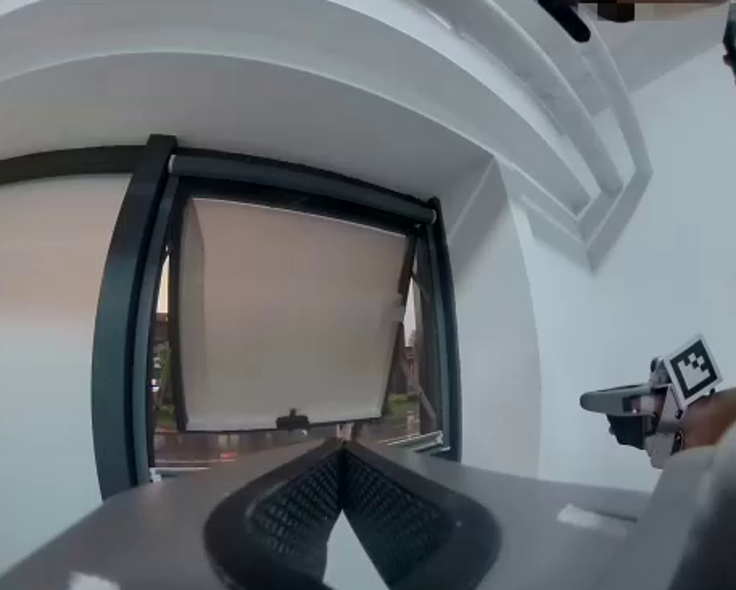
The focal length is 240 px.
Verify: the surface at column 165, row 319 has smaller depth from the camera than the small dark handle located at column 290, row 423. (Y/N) Y.
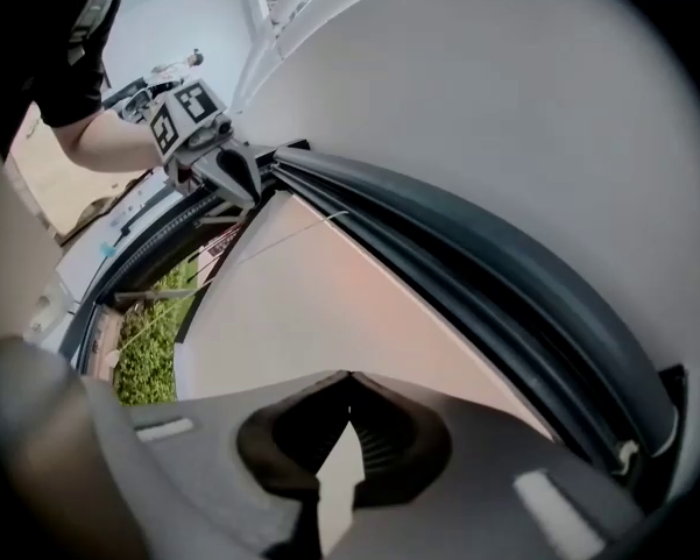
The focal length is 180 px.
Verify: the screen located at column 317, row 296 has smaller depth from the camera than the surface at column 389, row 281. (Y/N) N.
